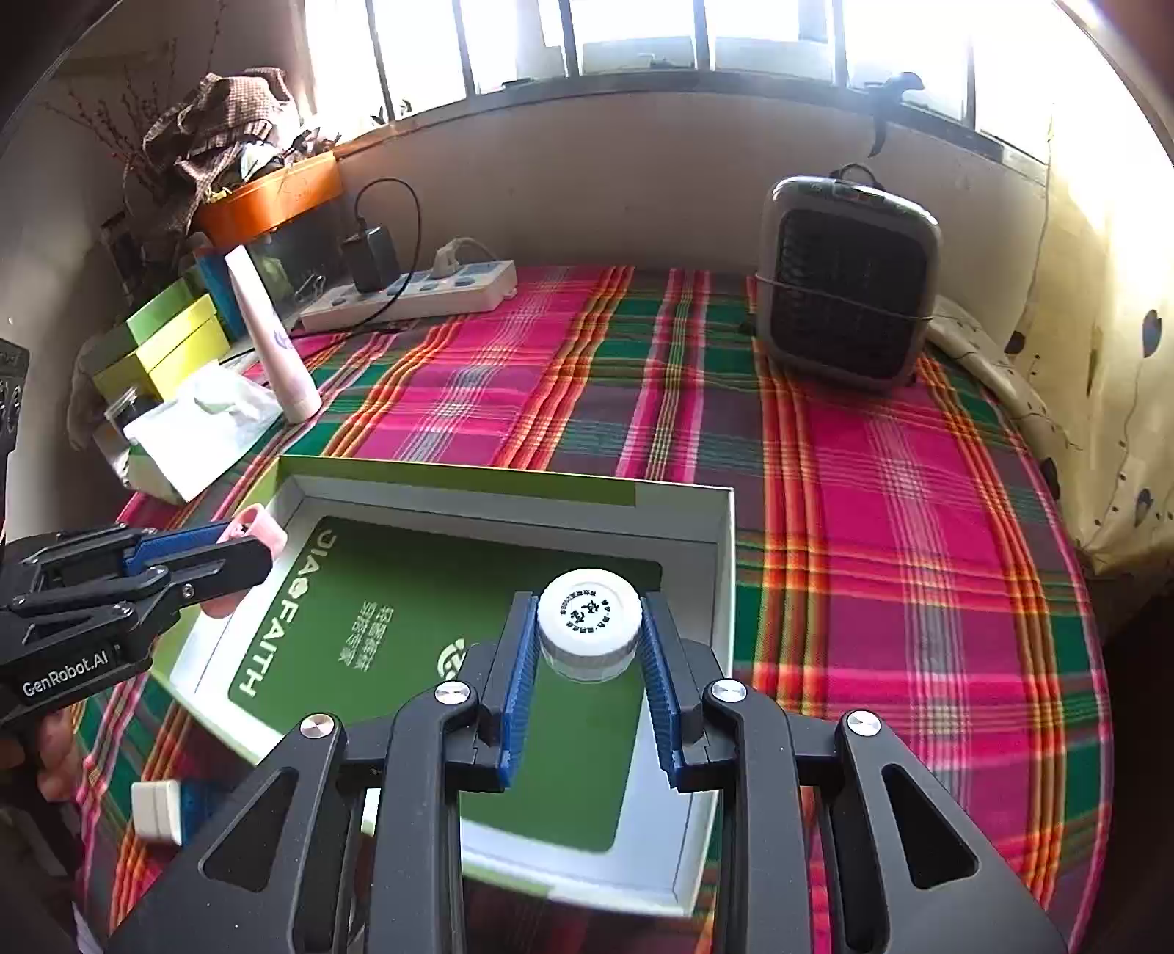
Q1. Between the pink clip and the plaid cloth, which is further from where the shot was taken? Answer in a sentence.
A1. That's the plaid cloth.

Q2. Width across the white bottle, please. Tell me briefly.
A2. Probably around 2.5 cm.

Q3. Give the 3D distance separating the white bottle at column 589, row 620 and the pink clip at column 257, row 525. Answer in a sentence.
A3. I'd say 13.0 cm.

